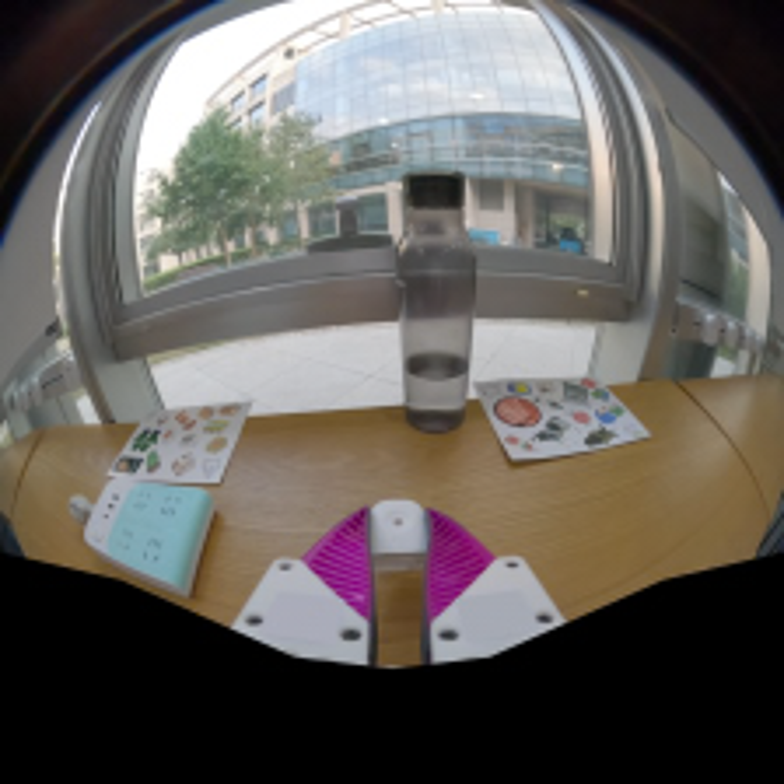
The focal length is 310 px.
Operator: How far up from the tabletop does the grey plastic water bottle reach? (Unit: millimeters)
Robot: 241 millimeters
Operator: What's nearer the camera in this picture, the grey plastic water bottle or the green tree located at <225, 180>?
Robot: The grey plastic water bottle
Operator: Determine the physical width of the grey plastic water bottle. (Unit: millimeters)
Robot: 62 millimeters
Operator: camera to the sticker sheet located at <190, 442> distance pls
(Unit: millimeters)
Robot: 316 millimeters
